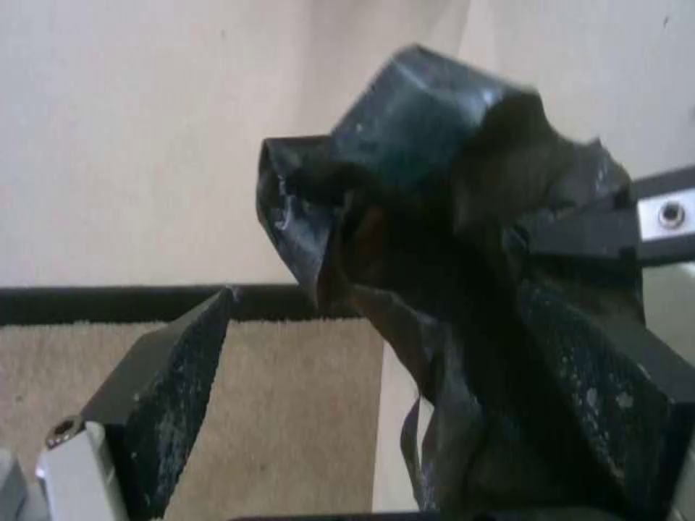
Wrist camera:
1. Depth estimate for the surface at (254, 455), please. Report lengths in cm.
42.7 centimeters
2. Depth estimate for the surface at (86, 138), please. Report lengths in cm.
44.3 centimeters
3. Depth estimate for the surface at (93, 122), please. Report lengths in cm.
43.6 centimeters
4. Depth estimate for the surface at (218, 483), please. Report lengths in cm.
40.1 centimeters
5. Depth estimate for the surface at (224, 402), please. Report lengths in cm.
46.9 centimeters
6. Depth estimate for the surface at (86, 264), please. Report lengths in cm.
51.8 centimeters
